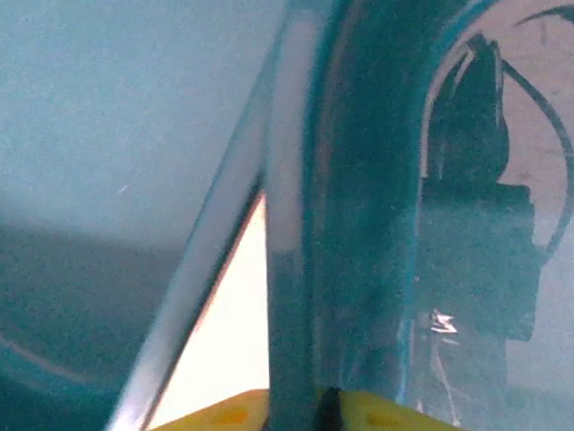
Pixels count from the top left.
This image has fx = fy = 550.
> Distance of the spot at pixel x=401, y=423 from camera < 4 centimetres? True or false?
False
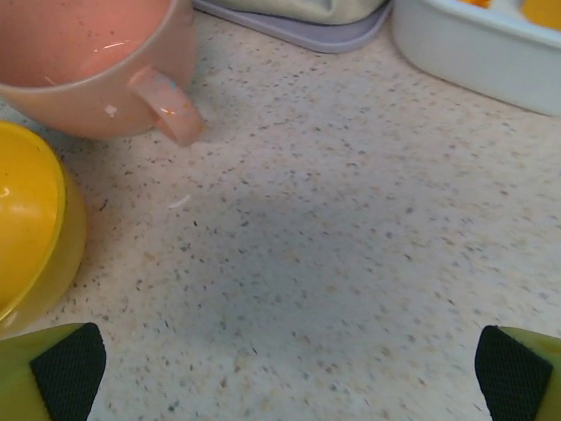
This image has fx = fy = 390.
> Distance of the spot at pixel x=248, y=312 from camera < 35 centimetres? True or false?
True
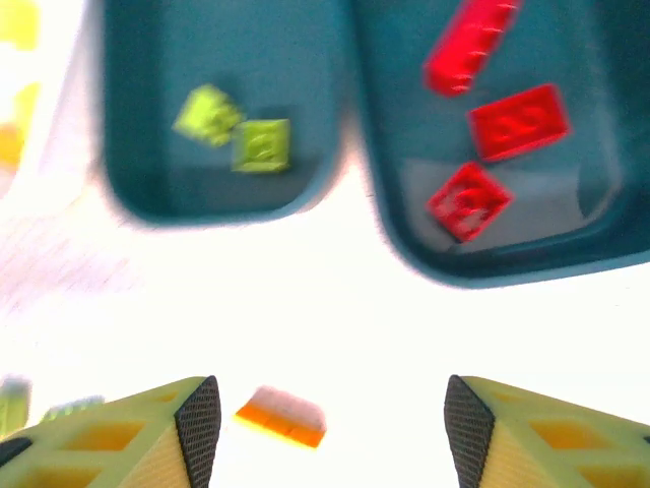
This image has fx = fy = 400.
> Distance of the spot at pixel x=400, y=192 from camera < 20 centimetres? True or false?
False
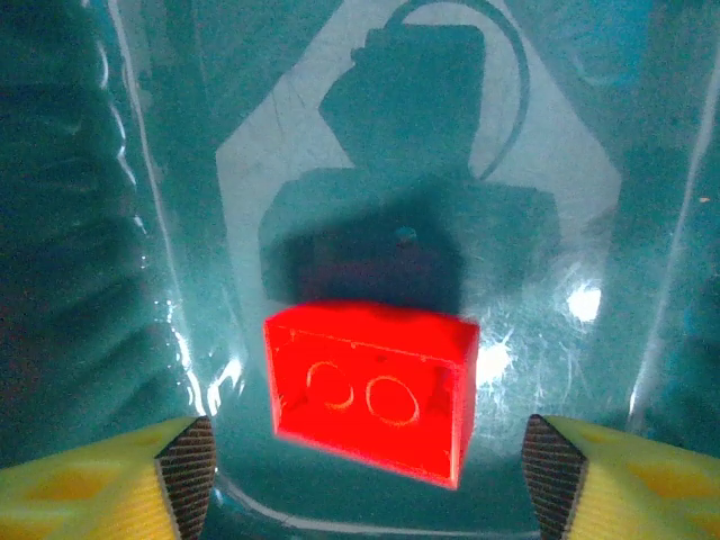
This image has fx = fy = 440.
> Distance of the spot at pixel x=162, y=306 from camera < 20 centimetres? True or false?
True
